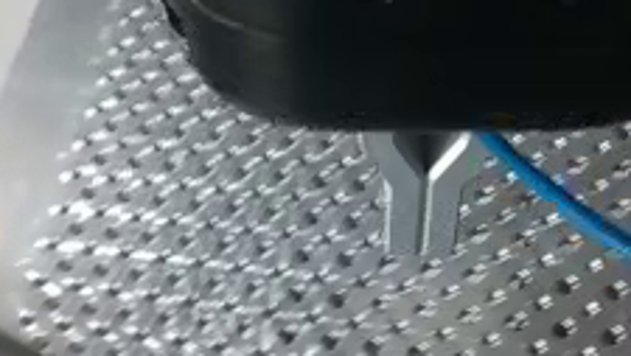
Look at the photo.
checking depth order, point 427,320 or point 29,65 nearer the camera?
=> point 427,320
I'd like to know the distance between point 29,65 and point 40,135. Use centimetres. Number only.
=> 4.8
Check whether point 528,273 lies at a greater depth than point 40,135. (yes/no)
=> no
